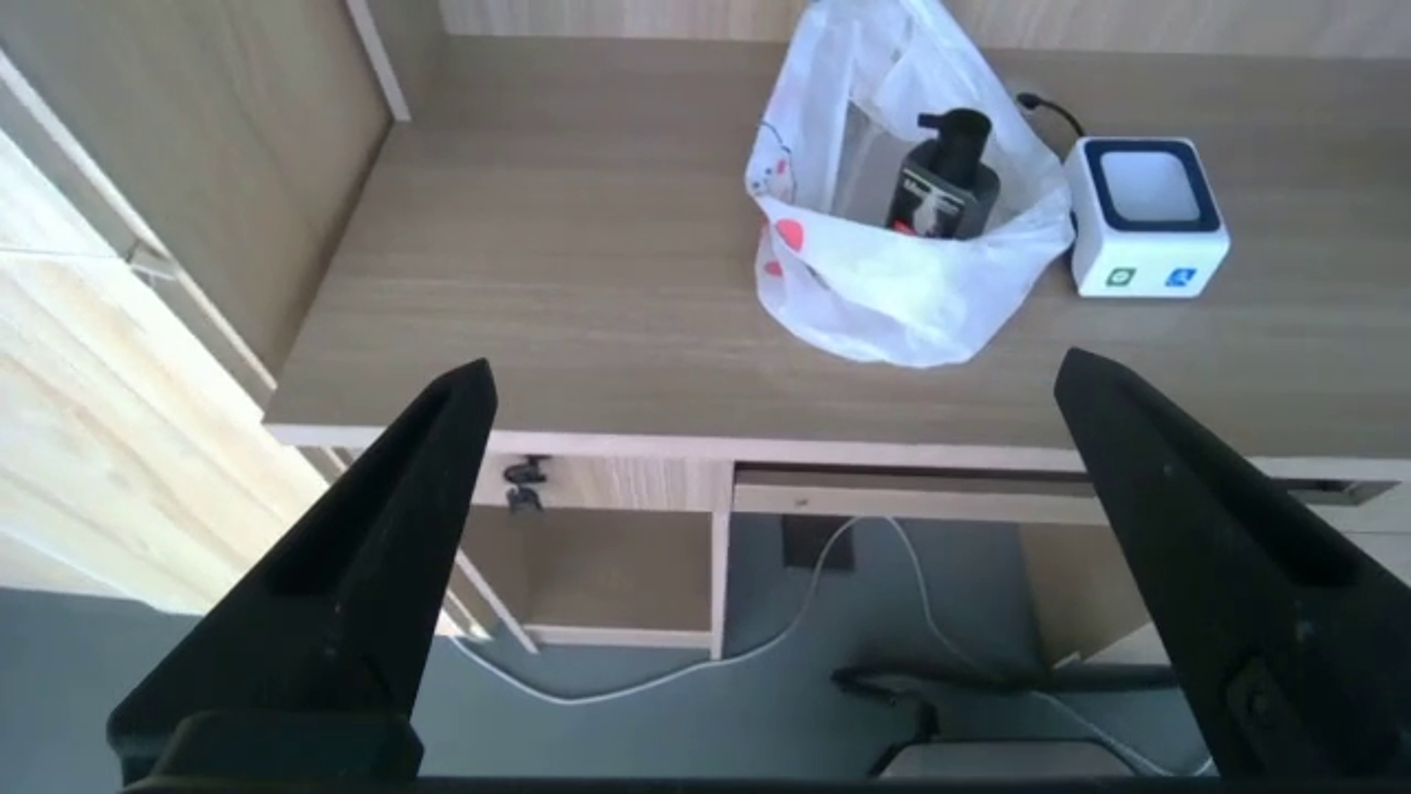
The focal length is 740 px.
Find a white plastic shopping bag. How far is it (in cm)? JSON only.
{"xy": [882, 243], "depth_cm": 45.0}
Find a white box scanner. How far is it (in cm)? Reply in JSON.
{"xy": [1143, 210], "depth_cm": 52.0}
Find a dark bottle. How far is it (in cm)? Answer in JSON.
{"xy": [944, 184], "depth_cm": 47.4}
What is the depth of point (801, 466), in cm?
56.5
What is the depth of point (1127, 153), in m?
0.55
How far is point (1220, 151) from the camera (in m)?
0.65
